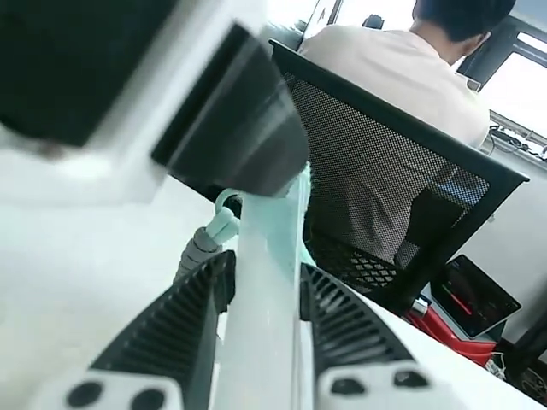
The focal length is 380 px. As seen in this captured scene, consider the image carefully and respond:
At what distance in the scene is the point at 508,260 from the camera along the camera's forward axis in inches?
70.38

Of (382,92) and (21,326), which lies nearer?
(21,326)

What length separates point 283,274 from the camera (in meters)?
0.123

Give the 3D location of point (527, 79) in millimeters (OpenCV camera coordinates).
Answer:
(1071, -553, 1689)

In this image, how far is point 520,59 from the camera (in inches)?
66.07

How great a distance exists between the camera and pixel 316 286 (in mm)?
108

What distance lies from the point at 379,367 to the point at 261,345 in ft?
0.166

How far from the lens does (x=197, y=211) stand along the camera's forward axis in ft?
1.640

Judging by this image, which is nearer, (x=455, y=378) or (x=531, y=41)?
(x=455, y=378)

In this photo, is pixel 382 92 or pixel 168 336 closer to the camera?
pixel 168 336

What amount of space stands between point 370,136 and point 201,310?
0.610 metres

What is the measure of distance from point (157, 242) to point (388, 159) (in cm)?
42.4

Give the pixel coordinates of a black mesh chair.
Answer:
(385, 196)

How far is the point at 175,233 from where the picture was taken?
43.3 cm

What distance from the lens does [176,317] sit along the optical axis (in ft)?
0.312

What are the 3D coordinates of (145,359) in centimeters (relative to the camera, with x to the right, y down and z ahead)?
(-2.9, 3.2, 8.1)

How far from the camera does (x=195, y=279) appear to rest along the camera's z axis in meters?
0.111

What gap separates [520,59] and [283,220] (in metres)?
1.968
